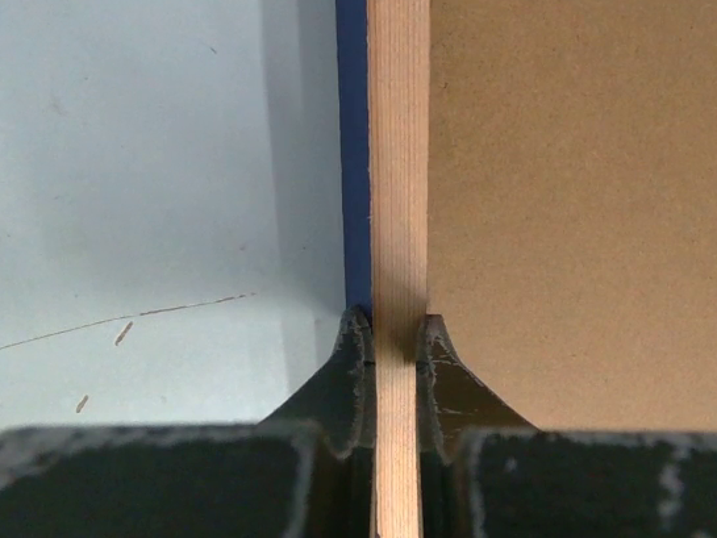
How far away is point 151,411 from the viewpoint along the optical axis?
14.5cm

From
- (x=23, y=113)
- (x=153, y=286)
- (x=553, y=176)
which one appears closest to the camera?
(x=23, y=113)

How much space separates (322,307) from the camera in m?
0.154

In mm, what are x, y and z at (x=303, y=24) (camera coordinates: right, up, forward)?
(-12, 56, 129)

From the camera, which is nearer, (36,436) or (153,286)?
(36,436)

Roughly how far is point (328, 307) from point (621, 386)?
0.126 meters

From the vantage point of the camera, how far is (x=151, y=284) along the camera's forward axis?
0.136m

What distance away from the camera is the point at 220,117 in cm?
12.9

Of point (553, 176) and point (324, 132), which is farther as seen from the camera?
point (553, 176)

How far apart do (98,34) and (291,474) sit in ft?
0.363

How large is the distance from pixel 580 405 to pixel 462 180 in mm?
104

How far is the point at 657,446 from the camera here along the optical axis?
32 mm

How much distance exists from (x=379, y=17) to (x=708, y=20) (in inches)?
4.97

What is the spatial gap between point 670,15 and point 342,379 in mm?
155

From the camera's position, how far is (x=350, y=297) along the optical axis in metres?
0.150

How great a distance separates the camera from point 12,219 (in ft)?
0.396

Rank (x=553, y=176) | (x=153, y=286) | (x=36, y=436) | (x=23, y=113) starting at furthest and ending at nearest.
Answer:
(x=553, y=176)
(x=153, y=286)
(x=23, y=113)
(x=36, y=436)

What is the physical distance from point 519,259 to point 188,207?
0.097 m

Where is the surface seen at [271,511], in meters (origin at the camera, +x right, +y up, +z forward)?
(-0.005, -0.014, 0.033)

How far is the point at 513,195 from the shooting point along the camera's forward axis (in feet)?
0.534

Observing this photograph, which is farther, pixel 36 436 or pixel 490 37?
pixel 490 37

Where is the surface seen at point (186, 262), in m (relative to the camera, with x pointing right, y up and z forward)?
(-0.040, 0.002, 0.137)

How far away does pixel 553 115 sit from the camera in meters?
0.160
